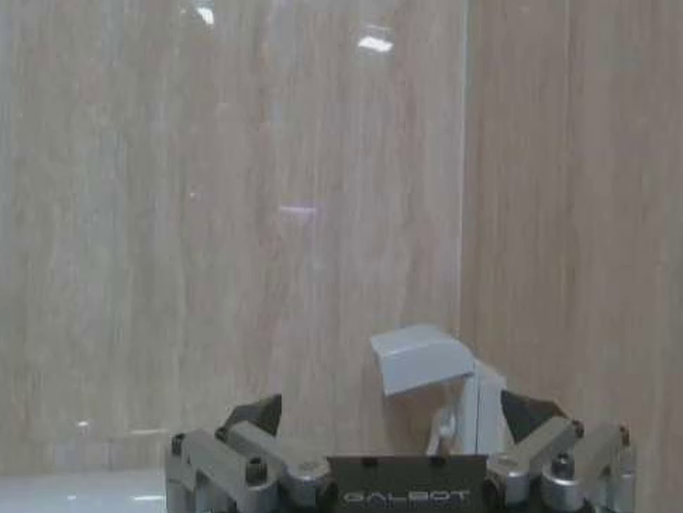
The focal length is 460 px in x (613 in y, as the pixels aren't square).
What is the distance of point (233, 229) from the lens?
0.614 m

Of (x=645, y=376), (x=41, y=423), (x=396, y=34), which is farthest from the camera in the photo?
(x=396, y=34)

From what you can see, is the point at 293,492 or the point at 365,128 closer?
the point at 293,492

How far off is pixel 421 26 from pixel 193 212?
1.240 ft

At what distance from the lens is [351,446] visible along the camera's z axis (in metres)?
0.616

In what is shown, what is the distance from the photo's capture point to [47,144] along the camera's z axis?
23.39 inches

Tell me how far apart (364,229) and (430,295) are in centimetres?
11.8

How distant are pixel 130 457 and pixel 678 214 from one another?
610mm

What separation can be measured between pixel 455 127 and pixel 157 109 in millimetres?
409

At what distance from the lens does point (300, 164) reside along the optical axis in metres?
0.629

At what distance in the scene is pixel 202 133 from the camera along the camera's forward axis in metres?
0.616

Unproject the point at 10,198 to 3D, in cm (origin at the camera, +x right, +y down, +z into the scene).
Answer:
(-40.4, -5.3, 58.6)

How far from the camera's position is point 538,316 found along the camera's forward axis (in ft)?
1.498

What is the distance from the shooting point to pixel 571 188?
16.08 inches

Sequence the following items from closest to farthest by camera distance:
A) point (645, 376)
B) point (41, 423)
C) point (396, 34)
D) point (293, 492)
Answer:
point (293, 492) → point (645, 376) → point (41, 423) → point (396, 34)

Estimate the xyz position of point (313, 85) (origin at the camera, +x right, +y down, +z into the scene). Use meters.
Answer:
(-0.038, -0.177, 0.638)

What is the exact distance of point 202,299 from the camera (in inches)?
23.82

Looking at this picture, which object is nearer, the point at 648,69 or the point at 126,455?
the point at 648,69

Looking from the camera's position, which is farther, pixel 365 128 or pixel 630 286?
pixel 365 128

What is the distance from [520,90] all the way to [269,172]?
0.327m

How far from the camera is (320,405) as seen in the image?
2.013 feet

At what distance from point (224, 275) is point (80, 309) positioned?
6.90 inches

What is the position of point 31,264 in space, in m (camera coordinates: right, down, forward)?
(-0.379, 0.007, 0.585)
